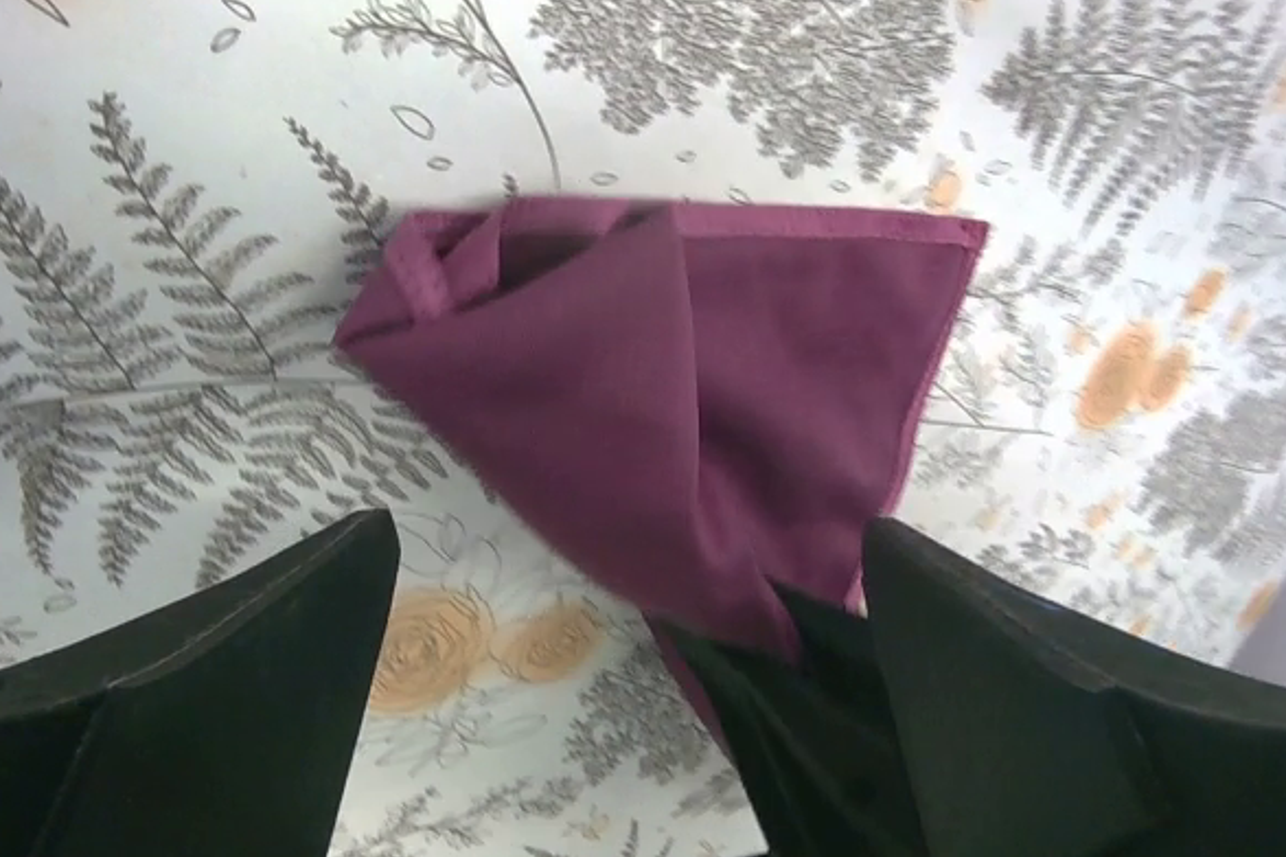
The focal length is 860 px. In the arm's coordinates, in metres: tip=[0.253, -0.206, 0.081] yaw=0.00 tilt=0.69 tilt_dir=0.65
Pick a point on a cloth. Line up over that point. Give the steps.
Cloth: pixel (730, 360)
Spot straight below the gripper: (565, 483)
Gap right in the image ≈ 0.068 m
Gap up in the image ≈ -0.002 m
Image right, in the arm's axes = (cos(yaw), sin(yaw)) = (cos(0.00), sin(0.00)) = (1.000, 0.000)
Image up, in the arm's axes = (-sin(yaw), cos(yaw)) = (0.000, 1.000)
Move = gap right * image right + gap up * image up = 0.068 * (1.000, 0.000) + (-0.002) * (0.000, 1.000) = (0.068, -0.002) m
Target = tip + move = (0.253, -0.206) + (0.068, -0.002) = (0.321, -0.208) m
Length of the move = sqrt(0.068^2 + (-0.002)^2) = 0.068 m
Lined up before the move (within 0.02 m)? 0.068 >= 0.02, so no
